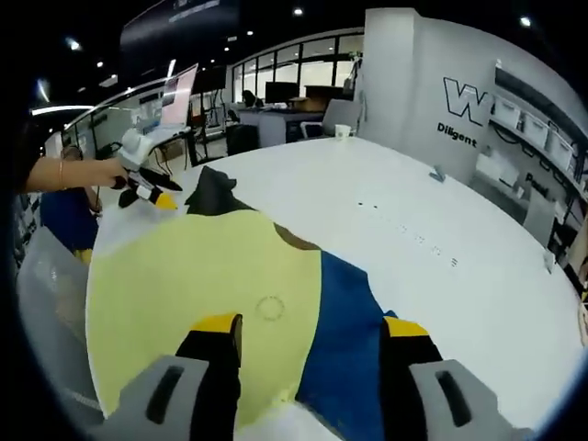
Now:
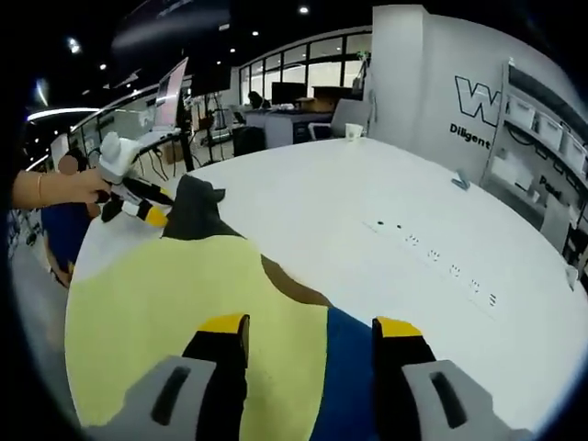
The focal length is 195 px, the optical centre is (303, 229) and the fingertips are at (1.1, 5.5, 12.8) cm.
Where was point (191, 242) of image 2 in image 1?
[214, 216]
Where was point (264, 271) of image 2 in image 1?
[277, 233]
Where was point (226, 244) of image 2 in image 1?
[245, 216]
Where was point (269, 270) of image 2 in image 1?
[281, 232]
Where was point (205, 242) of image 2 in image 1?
[226, 215]
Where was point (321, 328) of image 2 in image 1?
[318, 266]
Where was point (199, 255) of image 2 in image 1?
[223, 225]
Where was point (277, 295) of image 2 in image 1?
[289, 248]
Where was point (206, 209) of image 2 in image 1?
[225, 192]
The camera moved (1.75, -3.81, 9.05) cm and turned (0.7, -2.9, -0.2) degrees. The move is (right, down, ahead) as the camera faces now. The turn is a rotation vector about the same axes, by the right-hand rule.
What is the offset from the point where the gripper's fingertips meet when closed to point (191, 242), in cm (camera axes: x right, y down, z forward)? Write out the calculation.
Match in image 1: (214, 216)
Lens distortion: too large to triangulate
Depth by eye ≈ 25.0 cm
Right of the camera ≈ -16.3 cm
Down from the camera ≈ 1.8 cm
Offset = (right, down, depth) - fingertips = (-16.3, 1.8, 25.0) - (1.1, 5.5, 12.8) = (-17.4, -3.7, 12.2) cm
Between the fingers? no
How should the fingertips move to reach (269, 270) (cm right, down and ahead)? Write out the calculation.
Match in image 1: (281, 232)
Lens distortion: small
Corrected for the turn = (281, 232) rotated by (-0.7, 2.9, 0.2) degrees = (291, 234)
Parallax in y = 234 - 270 = -36 px
Pixels from centre = 234 - 229 = 5 px
Depth = (focal length × move down - pixels from centre × move ahead) / parallax = (195 × (-3.81) - 5 × 9.05) / (-36) = (-742.95 - 45.25) / (-36) = -788.2 / (-36) = 21.9 cm
Right of the camera = (x - centre x) × depth / focal length = (269 - 303) × 21.9 / 195 = -3.8 cm
Down from the camera = (y - centre y) × depth / focal length = (270 - 229) × 21.9 / 195 = 4.6 cm
Offset = (right, down, depth) - fingertips = (-3.8, 4.6, 21.9) - (1.1, 5.5, 12.8) = (-4.9, -0.9, 9.1) cm
Between the fingers? no
